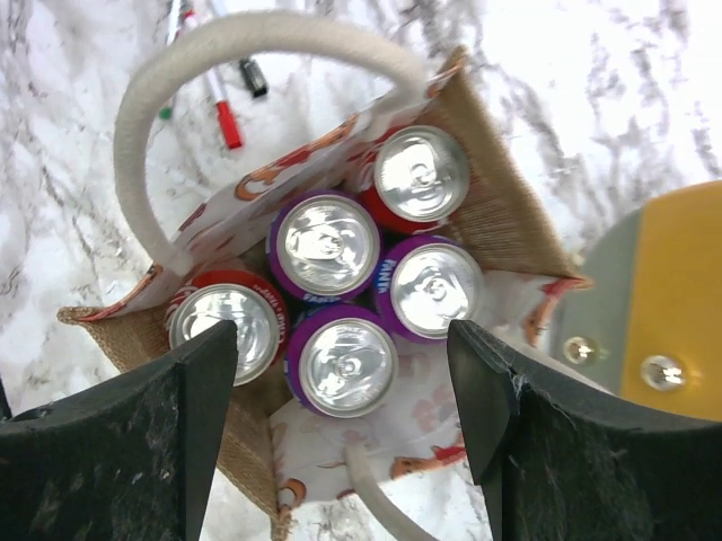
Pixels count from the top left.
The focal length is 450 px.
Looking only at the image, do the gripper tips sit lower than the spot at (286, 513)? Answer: No.
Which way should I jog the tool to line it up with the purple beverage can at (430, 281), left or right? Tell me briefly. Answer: Right, no doubt.
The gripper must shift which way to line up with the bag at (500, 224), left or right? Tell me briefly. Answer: From what I can see, right.
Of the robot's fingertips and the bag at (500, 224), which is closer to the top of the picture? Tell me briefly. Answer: The bag at (500, 224) is closer to the top edge than the robot's fingertips.
